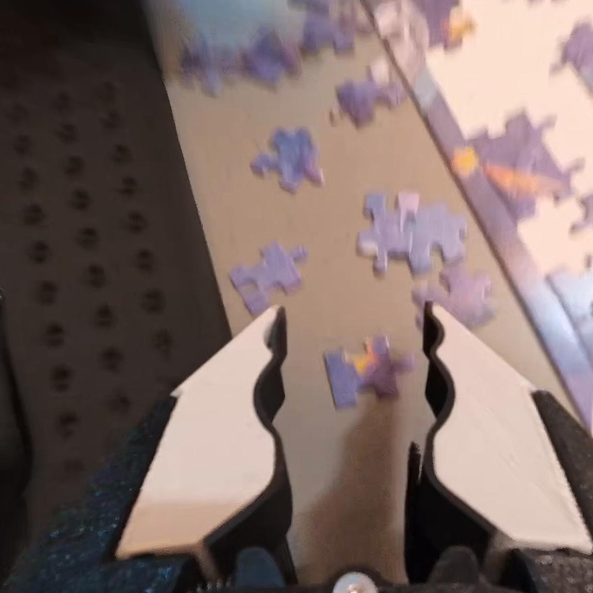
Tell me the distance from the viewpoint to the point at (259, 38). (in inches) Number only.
10.2
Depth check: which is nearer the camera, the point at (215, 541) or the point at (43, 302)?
point at (215, 541)
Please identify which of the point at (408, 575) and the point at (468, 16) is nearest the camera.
point at (408, 575)
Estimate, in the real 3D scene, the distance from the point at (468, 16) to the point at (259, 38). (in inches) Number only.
4.7
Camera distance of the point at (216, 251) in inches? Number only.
8.8
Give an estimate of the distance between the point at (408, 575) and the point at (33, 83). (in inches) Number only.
12.4
